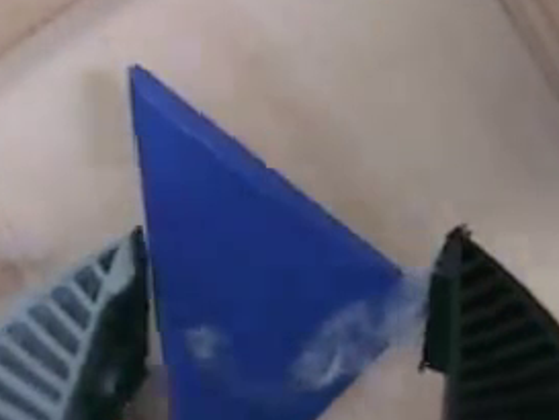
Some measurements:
> please estimate depth for the spot at x=78, y=138
13.1 centimetres.
> What distance is the spot at x=60, y=150 from the camera at?
13.2 centimetres.
> Does the spot at x=549, y=162 lie beyond 6.3 centimetres of the camera?
Yes.
> Could you estimate how far the spot at x=431, y=93 is from the camera?
13.2 centimetres.
> Say the depth of the spot at x=44, y=50.
12.7 centimetres.
> Distance of the spot at x=457, y=109 from camera < 30 centimetres?
Yes.
